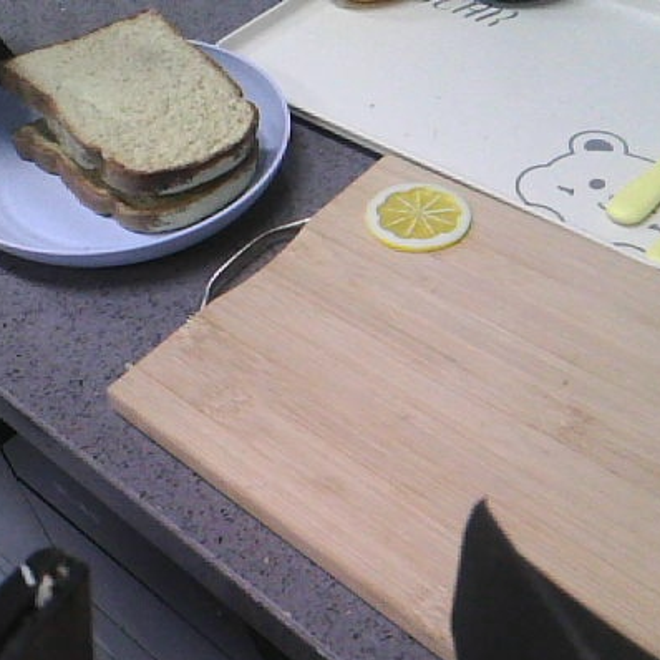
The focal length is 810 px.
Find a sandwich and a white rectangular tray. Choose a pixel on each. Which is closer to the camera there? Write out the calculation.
Sandwich: pixel (146, 128), depth ≈ 47.3 cm
White rectangular tray: pixel (541, 103), depth ≈ 55.0 cm
Compare the depths: 47.3 < 55.0
Closer to the camera: sandwich
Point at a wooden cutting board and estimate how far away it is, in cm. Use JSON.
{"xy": [363, 390], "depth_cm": 39.1}
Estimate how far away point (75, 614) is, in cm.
10.8
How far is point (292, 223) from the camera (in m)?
0.496
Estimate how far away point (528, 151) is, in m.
0.519
